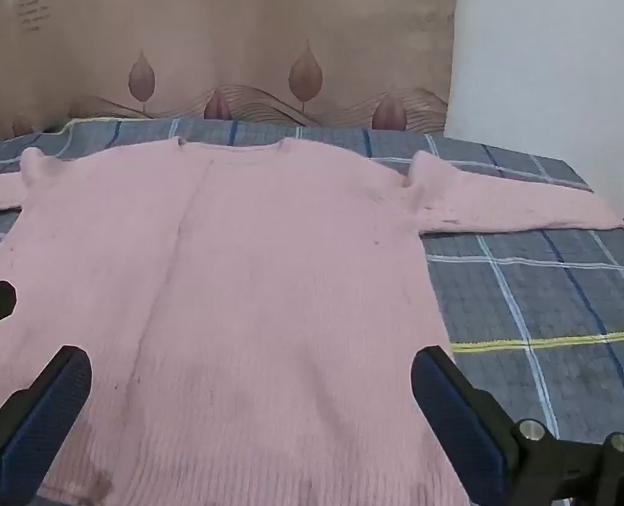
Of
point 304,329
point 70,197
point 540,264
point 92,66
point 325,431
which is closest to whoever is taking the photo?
point 325,431

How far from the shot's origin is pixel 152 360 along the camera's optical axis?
24.4 centimetres

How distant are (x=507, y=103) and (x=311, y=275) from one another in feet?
1.610

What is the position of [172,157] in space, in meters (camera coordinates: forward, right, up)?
(0.503, -0.196, 0.136)

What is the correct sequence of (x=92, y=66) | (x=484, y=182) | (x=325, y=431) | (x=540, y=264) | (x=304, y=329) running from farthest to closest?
(x=92, y=66)
(x=484, y=182)
(x=540, y=264)
(x=304, y=329)
(x=325, y=431)

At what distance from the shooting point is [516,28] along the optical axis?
1.541 feet

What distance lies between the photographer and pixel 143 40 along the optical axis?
0.515 meters

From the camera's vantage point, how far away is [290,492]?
0.183 m

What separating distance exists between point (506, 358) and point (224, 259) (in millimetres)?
258

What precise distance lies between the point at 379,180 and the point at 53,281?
38.9cm

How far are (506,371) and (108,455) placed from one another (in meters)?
0.285

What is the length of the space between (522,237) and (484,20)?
0.345 m

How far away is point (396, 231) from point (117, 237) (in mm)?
285

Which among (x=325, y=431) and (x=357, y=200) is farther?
(x=357, y=200)

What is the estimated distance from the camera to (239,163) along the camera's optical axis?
0.491 meters

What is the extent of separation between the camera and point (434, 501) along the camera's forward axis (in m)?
0.179

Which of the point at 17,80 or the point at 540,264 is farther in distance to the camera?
the point at 17,80

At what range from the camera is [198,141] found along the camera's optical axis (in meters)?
0.560

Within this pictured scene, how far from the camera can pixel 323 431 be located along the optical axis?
21.6 centimetres

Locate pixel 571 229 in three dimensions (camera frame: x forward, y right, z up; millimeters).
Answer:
(429, 357, 26)

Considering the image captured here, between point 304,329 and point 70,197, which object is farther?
point 70,197

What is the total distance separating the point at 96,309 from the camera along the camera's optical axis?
0.901 feet

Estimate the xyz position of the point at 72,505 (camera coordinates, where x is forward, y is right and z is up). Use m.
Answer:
(0.152, -0.131, -0.152)
